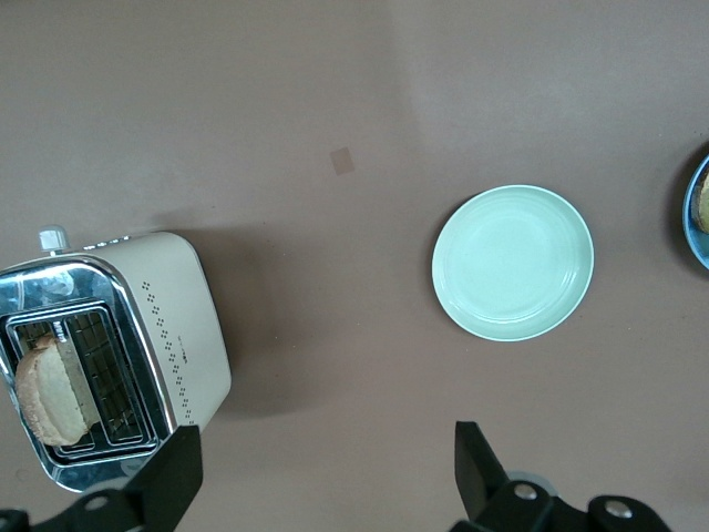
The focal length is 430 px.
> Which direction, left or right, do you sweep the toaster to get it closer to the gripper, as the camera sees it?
Right.
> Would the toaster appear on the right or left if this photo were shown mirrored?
Right.
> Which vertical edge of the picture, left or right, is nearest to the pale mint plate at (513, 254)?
Right.
